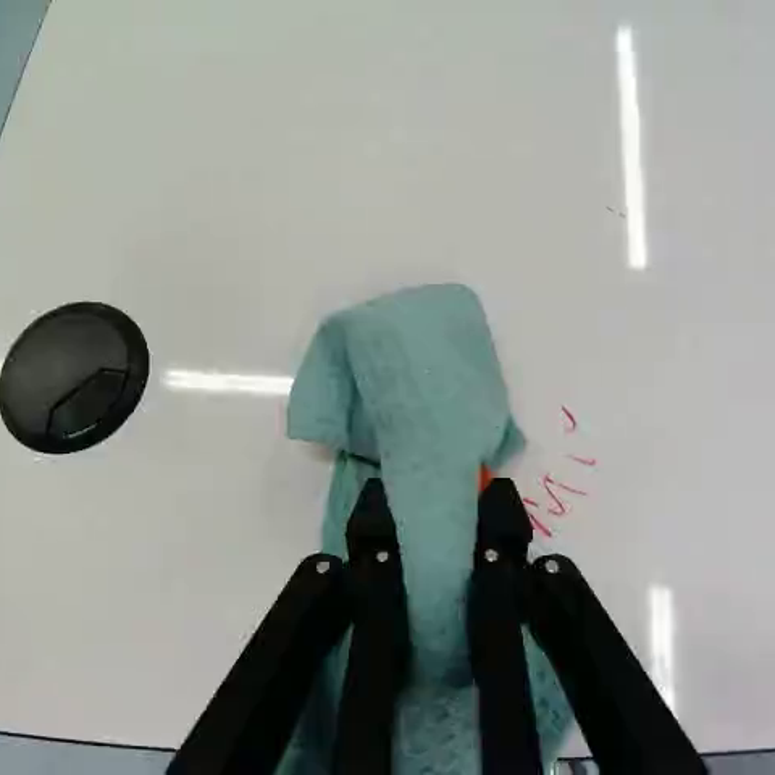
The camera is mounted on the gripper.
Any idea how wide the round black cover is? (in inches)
3.1 in
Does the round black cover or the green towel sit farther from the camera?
The round black cover
